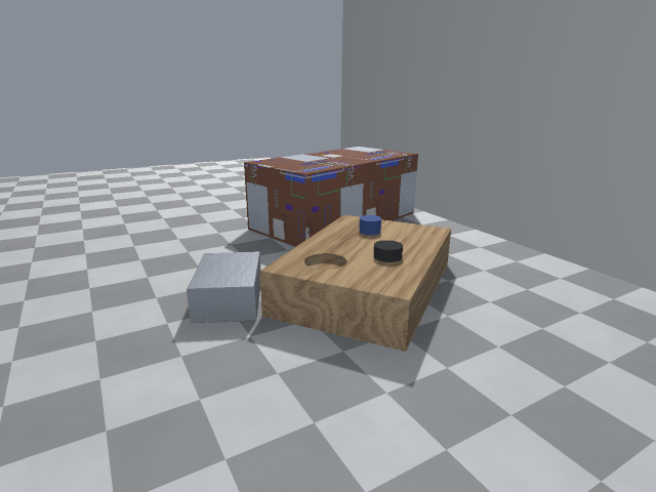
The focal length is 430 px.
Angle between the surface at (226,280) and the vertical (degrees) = 90
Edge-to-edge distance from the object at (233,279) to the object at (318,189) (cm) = 9.8
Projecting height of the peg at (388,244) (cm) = 1.2
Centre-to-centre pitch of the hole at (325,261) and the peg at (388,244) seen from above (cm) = 5.9
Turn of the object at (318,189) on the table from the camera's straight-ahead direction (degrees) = 44
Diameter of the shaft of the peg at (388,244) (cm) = 2.7
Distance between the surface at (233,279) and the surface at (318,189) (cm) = 19.2
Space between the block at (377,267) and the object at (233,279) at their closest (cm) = 0.4
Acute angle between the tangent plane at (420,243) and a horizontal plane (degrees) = 0
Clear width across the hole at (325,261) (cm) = 3.9
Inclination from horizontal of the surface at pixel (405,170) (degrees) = 90
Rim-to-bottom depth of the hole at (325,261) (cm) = 0.8
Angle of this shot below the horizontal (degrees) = 20
